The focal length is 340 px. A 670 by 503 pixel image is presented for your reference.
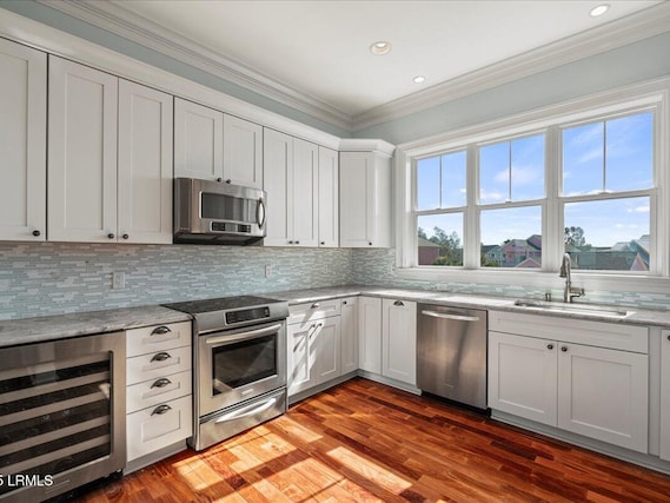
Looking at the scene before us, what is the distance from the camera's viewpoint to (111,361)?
188cm

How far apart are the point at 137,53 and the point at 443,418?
3.70 meters

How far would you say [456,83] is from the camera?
332 cm

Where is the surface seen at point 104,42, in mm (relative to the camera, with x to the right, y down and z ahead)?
(-1626, -1469, 2371)

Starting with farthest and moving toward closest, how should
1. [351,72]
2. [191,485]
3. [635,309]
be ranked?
[351,72], [635,309], [191,485]

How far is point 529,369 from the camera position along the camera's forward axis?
8.11 ft

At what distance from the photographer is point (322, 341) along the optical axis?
3.16 meters

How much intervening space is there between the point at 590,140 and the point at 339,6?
2.30 meters

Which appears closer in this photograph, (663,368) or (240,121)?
(663,368)

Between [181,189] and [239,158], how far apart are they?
2.02 feet

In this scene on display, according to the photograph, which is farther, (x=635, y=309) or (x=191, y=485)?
(x=635, y=309)

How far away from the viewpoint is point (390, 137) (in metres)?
4.01

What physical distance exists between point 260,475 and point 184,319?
3.46ft

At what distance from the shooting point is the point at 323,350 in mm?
3166

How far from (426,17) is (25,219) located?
2848mm

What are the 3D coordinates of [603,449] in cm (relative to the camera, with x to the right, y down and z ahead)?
(177, 131, 221)

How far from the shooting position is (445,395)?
9.54 ft

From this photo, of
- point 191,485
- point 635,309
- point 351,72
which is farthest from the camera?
point 351,72

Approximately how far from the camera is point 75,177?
1991mm

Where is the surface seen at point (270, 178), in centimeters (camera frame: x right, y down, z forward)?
(-59, -66, 304)

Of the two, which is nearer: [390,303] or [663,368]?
[663,368]

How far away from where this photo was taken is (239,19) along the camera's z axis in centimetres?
245

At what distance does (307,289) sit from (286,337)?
987 mm
